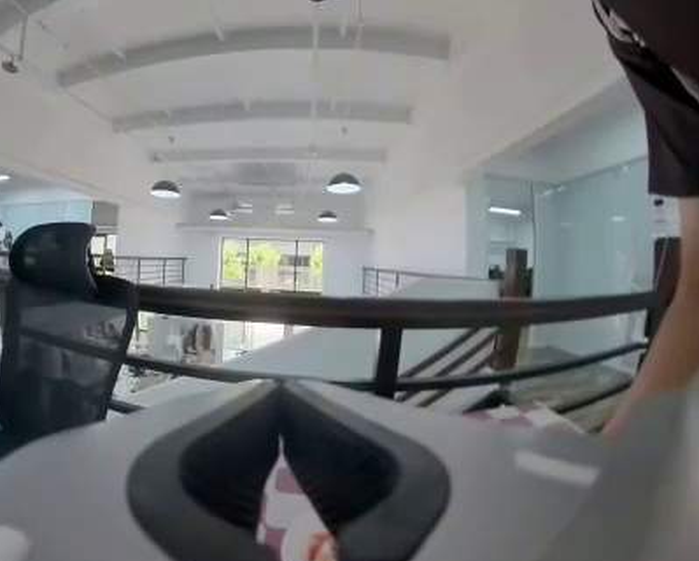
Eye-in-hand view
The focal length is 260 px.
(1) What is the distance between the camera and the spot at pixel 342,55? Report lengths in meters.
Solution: About 2.65 metres
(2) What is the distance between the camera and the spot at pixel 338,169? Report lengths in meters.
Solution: About 5.62 metres
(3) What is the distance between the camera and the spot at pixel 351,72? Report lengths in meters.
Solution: About 3.03 metres
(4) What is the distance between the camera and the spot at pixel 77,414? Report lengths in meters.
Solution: About 0.35 metres
